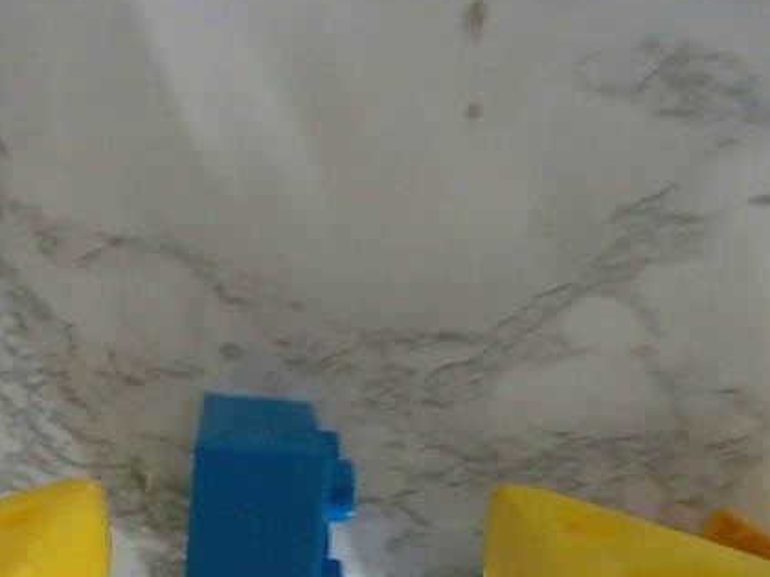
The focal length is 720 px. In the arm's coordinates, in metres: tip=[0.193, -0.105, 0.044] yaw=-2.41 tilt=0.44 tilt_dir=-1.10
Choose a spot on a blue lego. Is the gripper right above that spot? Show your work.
Blue lego: pixel (256, 574)
Going straight down, the gripper lands at: (293, 505)
Gap right in the picture: about -0.006 m
Gap up in the picture: about -0.010 m
Picture right, in the arm's axes = (cos(yaw), sin(yaw)) = (cos(-2.41), sin(-2.41)) = (-0.744, -0.668)
Picture up, in the arm's axes = (-sin(yaw), cos(yaw)) = (0.668, -0.744)
Move = gap right * picture right + gap up * picture up = -0.006 * (-0.744, -0.668) + (-0.010) * (0.668, -0.744) = (-0.002, 0.011) m
New position = tip + move = (0.193, -0.105) + (-0.002, 0.011) = (0.191, -0.094) m
Distance to move = sqrt((-0.002)^2 + 0.011^2) = 0.011 m
Lined up (within 0.02 m)? 0.011 < 0.02, so yes
